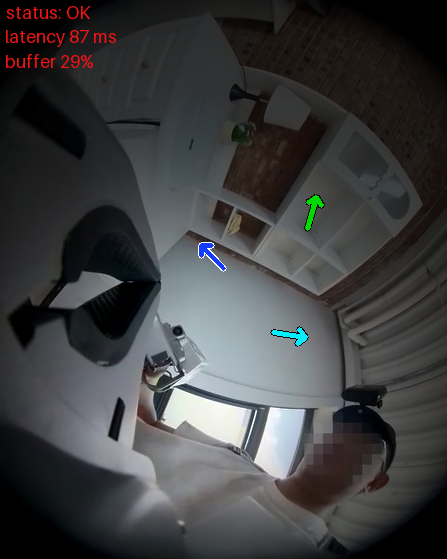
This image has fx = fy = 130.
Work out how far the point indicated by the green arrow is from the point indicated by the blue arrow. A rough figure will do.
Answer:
106 cm
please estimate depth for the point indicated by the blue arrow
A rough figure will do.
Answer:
130 cm
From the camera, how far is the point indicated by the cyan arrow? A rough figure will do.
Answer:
107 cm
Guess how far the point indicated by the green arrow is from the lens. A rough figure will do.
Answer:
68 cm
